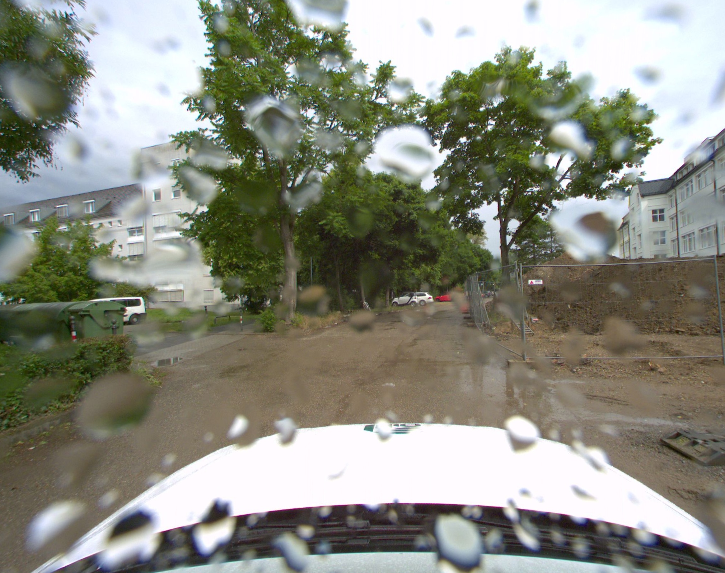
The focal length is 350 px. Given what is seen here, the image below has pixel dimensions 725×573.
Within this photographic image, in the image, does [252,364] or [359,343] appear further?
[359,343]

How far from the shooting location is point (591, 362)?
648 cm

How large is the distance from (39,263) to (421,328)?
106 feet

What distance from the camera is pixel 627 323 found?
10.2 metres

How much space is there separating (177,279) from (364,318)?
3356 cm

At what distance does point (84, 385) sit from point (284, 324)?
8.84 metres

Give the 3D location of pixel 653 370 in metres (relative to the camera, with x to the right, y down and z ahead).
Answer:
(5.03, 1.43, 5.62)

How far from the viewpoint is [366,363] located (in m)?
7.62

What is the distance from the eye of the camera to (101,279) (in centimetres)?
3073

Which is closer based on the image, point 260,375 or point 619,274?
point 260,375

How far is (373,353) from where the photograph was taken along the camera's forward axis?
8.88m

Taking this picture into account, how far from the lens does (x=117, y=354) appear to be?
5636 mm

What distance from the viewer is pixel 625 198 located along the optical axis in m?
11.0

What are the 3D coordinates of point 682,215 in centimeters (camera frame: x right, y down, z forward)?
(5094, -1119, 5184)

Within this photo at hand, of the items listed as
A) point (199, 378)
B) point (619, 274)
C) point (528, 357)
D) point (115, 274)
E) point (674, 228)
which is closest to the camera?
point (199, 378)

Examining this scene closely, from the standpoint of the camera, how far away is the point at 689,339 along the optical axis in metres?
7.91

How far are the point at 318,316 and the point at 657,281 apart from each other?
507 inches

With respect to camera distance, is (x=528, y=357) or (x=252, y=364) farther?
(x=252, y=364)

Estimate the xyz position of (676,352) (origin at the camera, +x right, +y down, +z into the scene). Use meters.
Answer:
(6.59, 1.37, 6.81)

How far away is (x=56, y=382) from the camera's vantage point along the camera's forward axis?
4.57 metres

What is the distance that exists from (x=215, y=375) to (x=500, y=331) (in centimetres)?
872

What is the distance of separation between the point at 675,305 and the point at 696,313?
634 mm

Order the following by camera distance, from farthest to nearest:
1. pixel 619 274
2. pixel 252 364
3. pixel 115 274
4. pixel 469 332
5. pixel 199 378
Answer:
1. pixel 115 274
2. pixel 619 274
3. pixel 469 332
4. pixel 252 364
5. pixel 199 378
